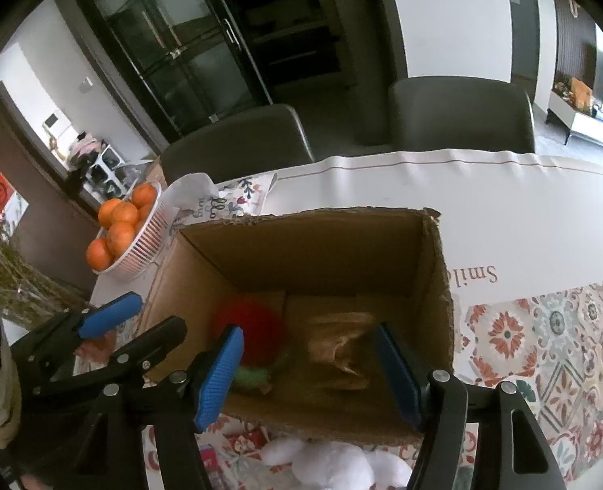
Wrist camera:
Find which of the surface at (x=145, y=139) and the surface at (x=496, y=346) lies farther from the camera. Probably the surface at (x=145, y=139).
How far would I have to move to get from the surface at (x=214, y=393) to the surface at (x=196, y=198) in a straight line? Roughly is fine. Best guess: 37cm.
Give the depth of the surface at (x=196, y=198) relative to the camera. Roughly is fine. About 39cm from the camera.
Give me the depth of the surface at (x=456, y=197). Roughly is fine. Estimated at 33cm.
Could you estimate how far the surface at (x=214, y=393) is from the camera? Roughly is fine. I'd estimate 7cm.
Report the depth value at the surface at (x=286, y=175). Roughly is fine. 47cm, roughly.
